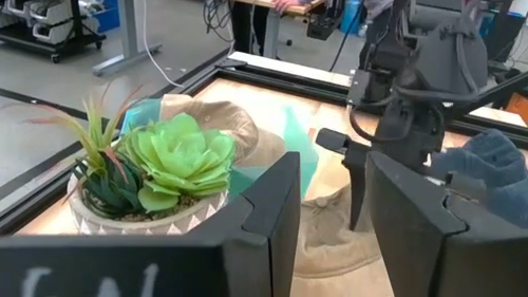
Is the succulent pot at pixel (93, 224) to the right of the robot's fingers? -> no
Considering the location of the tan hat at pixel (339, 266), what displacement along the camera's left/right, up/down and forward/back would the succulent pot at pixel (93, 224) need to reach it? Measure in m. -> right by 0.192 metres / down by 0.069 metres / forward by 0.084 metres
